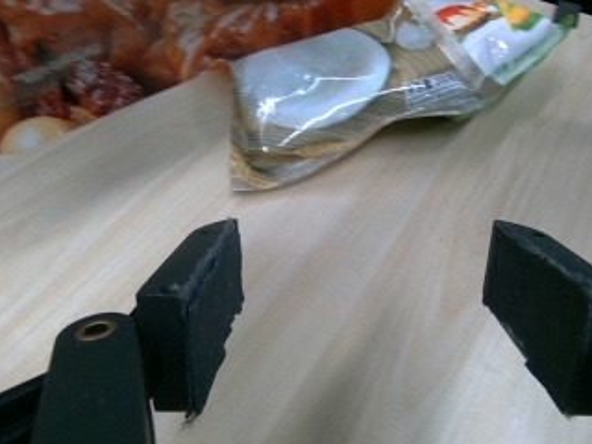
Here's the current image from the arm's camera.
farthest of pixel (17, 332) and the crinkly packet at (335, 87) ... crinkly packet at (335, 87)
camera proximity pixel (457, 47) vs pixel (259, 245) ... pixel (259, 245)
the crinkly packet at (335, 87) → pixel (150, 271) length (centimetres) ... 13.0
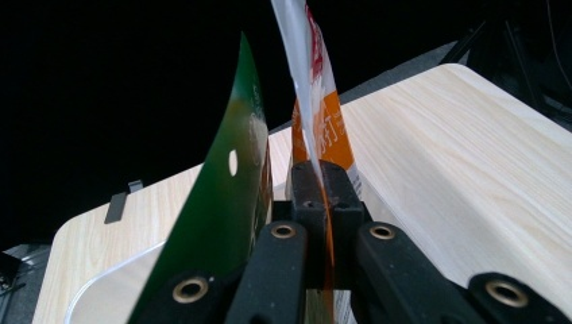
farthest of pixel (76, 253) and pixel (420, 33) ... pixel (420, 33)
camera proximity pixel (402, 172) vs pixel (267, 245) ... pixel (267, 245)
pixel (143, 255) → pixel (76, 253) length (centimetres) ... 20.0
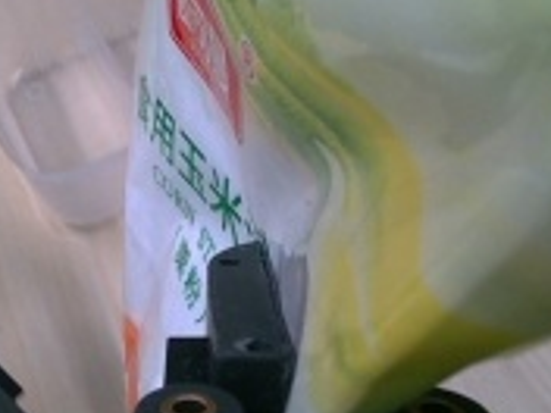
farthest of the tub at (42, 73) and pixel (92, 398) ... tub at (42, 73)
camera proximity pixel (245, 217) vs pixel (211, 295) ... pixel (211, 295)
pixel (245, 217) → the tub at (42, 73) length (centimetres) ... 31.9
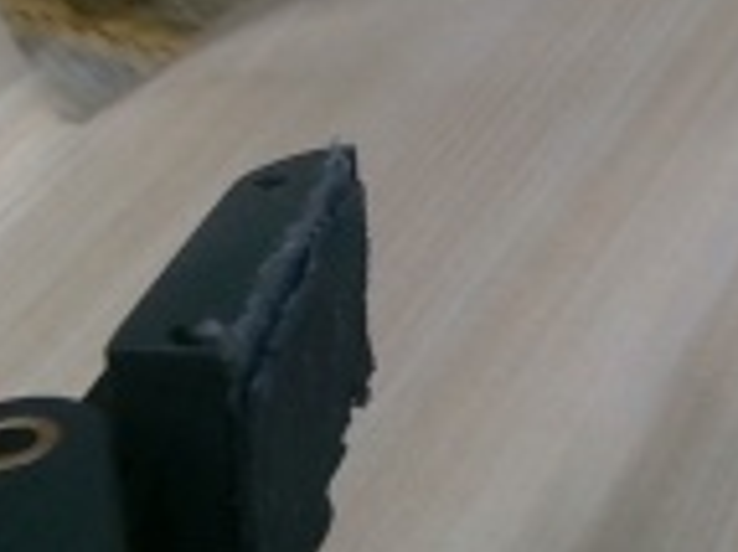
farthest of pixel (441, 441) and pixel (296, 435) ... pixel (441, 441)
camera proximity pixel (534, 198) vs pixel (95, 513) ... pixel (95, 513)
pixel (441, 441) → pixel (296, 435) length (centimetres) ... 8.7
